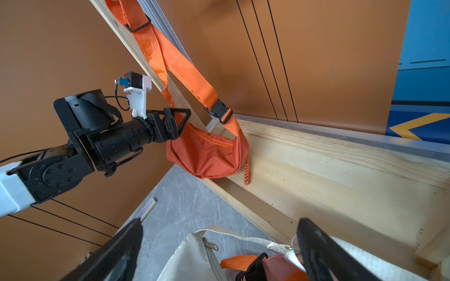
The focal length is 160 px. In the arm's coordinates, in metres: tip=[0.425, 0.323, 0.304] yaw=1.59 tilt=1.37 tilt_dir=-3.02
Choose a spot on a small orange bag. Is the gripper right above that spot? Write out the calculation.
Small orange bag: pixel (206, 156)
Spot straight below the gripper: below the picture
Gap right in the picture: about -0.144 m
Gap up in the picture: about 0.279 m
Picture right, in the arm's axes = (cos(yaw), sin(yaw)) = (cos(1.59), sin(1.59)) = (-0.019, 1.000)
Picture up, in the arm's axes = (-sin(yaw), cos(yaw)) = (-1.000, -0.019)
Move = gap right * picture right + gap up * picture up = -0.144 * (-0.019, 1.000) + 0.279 * (-1.000, -0.019) = (-0.276, -0.149) m
New position = tip + move = (0.425, 0.323) + (-0.276, -0.149) = (0.149, 0.174) m
Length of the move = sqrt((-0.276)^2 + (-0.149)^2) = 0.314 m
Lined up (within 0.02 m)? 0.314 >= 0.02, so no
